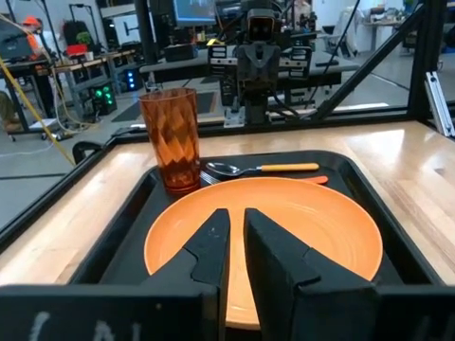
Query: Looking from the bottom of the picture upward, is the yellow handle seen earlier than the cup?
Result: Yes.
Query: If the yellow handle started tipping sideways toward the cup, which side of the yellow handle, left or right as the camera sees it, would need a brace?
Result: Left.
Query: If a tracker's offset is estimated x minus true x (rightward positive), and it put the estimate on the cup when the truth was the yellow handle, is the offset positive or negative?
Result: Negative.
